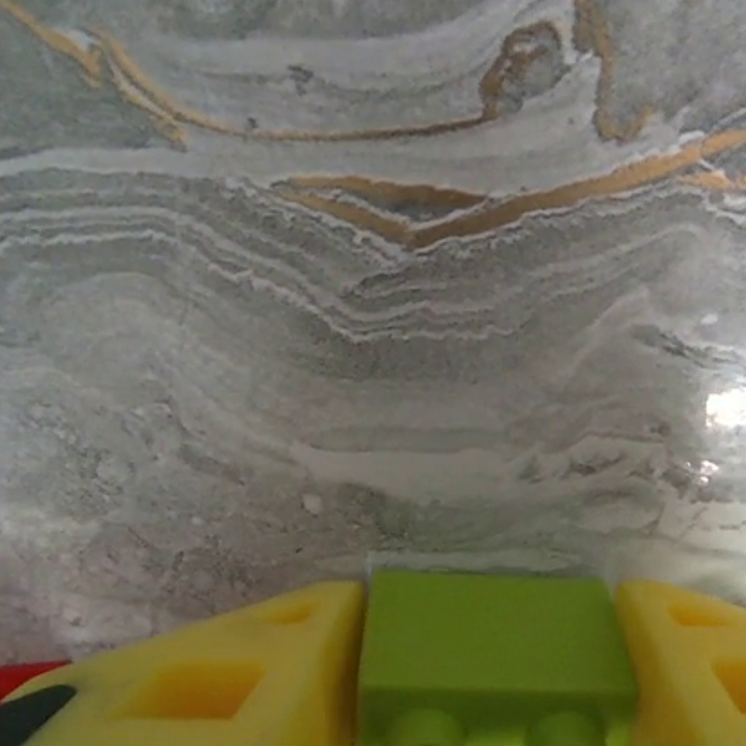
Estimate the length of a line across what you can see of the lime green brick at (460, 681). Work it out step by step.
Actual size ≈ 3.0 cm
Edges: (360, 677), (634, 688)
Apparent size = √((634 - 360)² + (688 - 677)²) = 274 px
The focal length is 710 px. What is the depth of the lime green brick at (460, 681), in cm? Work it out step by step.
Depth = focal length · actual size / apparent size = 710 · 3.0 / 274 = 7.8 cm
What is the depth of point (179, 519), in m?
0.089
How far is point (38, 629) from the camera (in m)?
0.094
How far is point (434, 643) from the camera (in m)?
0.082
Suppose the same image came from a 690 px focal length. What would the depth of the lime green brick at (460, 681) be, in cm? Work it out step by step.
Depth = focal length · actual size / apparent size = 690 · 3.0 / 274 = 7.6 cm
